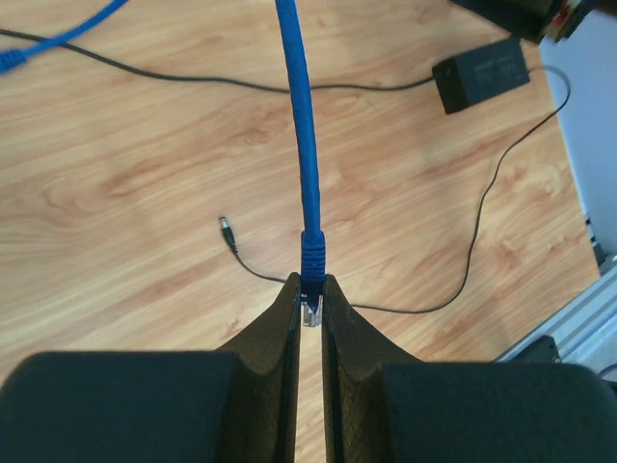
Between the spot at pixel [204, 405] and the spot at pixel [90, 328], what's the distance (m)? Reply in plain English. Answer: Just about 0.332 metres.
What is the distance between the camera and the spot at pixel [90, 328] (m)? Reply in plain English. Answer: It's about 0.306 metres away.
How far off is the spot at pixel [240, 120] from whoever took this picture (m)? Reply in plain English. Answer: 0.347 metres, roughly.
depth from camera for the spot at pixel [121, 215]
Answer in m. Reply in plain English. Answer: I'd say 0.313 metres.
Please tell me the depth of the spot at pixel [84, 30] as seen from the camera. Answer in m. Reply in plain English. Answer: I'd say 0.297 metres.
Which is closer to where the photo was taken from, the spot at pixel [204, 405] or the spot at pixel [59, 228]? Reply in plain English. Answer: Looks like the spot at pixel [204, 405].
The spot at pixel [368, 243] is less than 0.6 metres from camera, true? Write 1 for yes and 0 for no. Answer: 1
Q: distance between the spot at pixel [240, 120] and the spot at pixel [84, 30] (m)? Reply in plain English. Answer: It comes to 0.138 metres.
